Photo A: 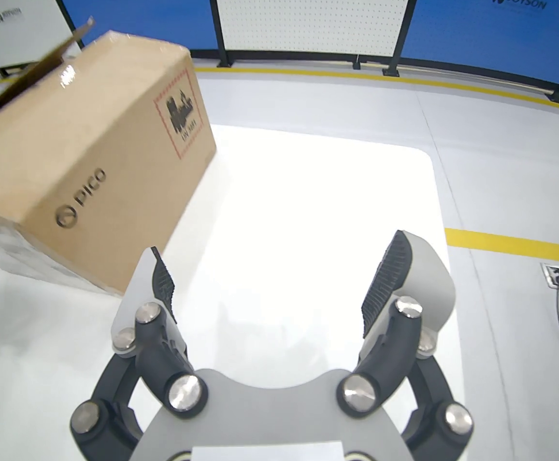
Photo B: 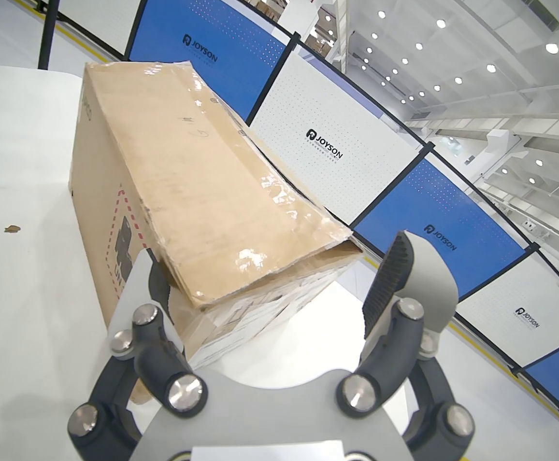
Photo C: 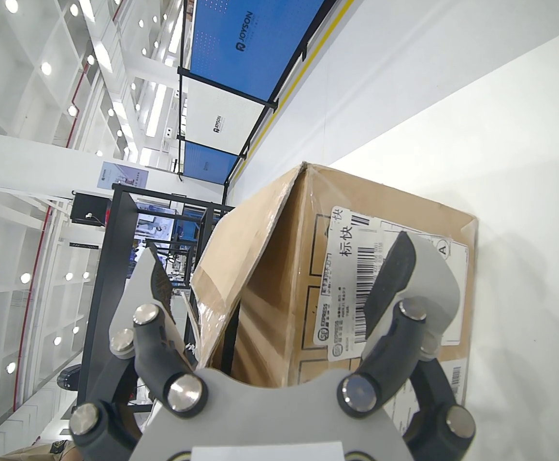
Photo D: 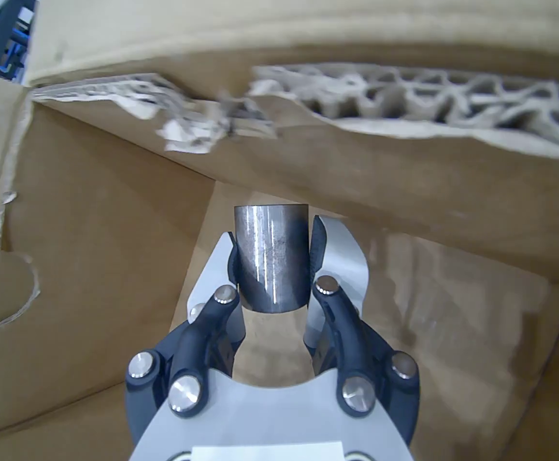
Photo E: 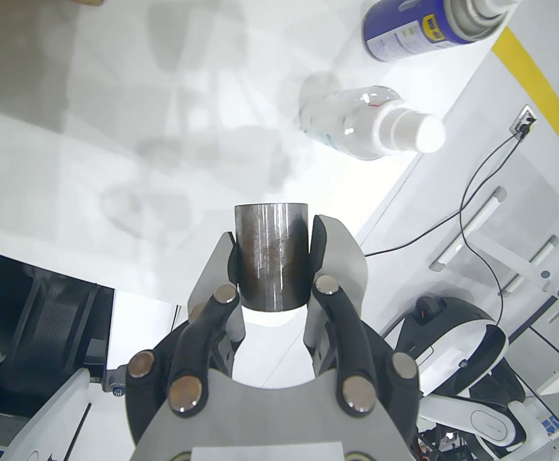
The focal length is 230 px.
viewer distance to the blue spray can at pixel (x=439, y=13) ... 0.1 m.
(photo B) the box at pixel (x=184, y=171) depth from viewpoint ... 0.2 m.
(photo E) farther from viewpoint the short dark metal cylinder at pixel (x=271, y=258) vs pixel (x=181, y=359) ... The short dark metal cylinder at pixel (x=271, y=258).
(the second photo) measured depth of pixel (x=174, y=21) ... 2.0 m.
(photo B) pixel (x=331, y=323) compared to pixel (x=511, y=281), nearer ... Pixel (x=331, y=323).
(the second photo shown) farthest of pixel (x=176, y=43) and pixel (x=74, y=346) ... Pixel (x=176, y=43).
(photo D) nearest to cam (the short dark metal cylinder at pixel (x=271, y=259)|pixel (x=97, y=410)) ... The short dark metal cylinder at pixel (x=271, y=259).
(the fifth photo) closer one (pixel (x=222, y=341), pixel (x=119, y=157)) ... Pixel (x=222, y=341).
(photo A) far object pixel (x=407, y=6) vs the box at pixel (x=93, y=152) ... Pixel (x=407, y=6).
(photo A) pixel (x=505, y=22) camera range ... 1.4 m.
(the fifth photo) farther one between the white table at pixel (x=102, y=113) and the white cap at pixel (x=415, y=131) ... The white table.
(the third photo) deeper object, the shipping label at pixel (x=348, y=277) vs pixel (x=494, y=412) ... Pixel (x=494, y=412).
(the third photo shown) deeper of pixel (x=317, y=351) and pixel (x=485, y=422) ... Pixel (x=485, y=422).
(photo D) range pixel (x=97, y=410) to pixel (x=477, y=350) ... 0.3 m.
